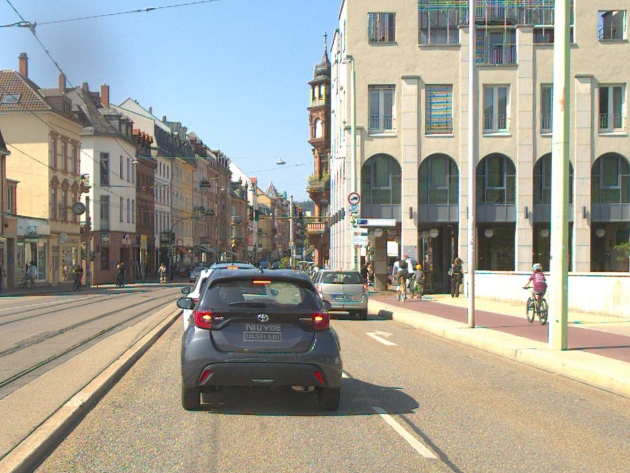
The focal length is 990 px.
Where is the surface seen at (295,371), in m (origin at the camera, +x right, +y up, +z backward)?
(-0.21, -1.33, -10.23)

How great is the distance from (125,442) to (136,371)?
5.59 metres

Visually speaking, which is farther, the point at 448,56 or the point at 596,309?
the point at 448,56

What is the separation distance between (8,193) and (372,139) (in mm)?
26297

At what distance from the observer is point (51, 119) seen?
7064 centimetres

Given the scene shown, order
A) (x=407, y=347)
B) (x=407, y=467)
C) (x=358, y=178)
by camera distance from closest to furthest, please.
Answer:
(x=407, y=467) → (x=407, y=347) → (x=358, y=178)

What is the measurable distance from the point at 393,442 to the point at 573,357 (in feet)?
24.0

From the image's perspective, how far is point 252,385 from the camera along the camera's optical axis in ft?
34.8

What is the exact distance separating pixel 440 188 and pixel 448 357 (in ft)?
109

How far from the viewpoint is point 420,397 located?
11.9 m

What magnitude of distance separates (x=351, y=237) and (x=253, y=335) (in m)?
39.6

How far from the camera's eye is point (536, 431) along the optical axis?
9.56 metres

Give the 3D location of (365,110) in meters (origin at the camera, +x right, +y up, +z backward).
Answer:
(2.53, 6.00, -49.90)

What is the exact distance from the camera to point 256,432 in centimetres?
912

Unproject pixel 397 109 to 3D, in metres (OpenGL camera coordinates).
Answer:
(4.09, 6.01, -49.96)

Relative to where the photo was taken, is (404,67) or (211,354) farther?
(404,67)

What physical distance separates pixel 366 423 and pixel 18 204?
64156 millimetres

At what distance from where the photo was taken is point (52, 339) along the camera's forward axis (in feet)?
64.2

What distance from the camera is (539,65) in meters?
50.2

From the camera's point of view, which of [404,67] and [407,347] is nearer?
[407,347]

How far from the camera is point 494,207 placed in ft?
165

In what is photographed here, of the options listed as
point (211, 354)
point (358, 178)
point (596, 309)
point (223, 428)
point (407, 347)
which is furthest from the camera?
point (358, 178)

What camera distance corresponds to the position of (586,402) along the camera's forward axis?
1180 centimetres
